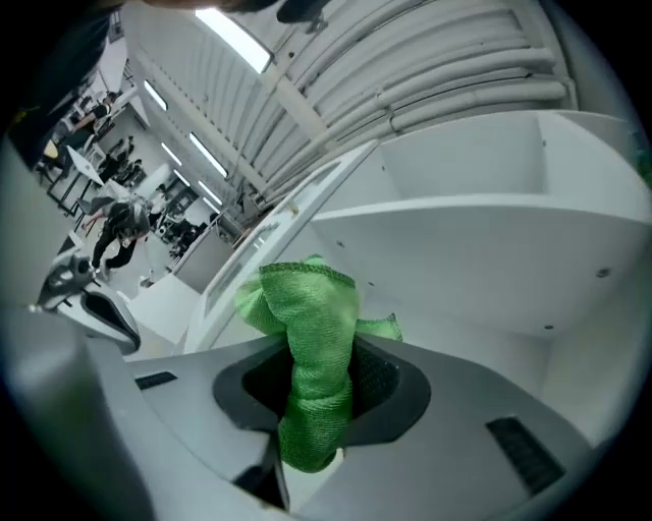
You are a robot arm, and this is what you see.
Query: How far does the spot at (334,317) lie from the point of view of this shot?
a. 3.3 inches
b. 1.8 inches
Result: a
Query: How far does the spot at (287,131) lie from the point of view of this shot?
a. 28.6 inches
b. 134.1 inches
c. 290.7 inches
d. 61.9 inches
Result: d
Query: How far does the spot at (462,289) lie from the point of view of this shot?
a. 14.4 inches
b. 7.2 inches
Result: b
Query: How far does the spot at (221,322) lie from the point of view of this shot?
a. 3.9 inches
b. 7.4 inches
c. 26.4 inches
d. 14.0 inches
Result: b
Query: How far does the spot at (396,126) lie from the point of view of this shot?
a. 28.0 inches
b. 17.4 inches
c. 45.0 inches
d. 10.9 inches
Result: a
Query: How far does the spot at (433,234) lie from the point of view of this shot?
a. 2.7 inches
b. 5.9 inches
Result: b
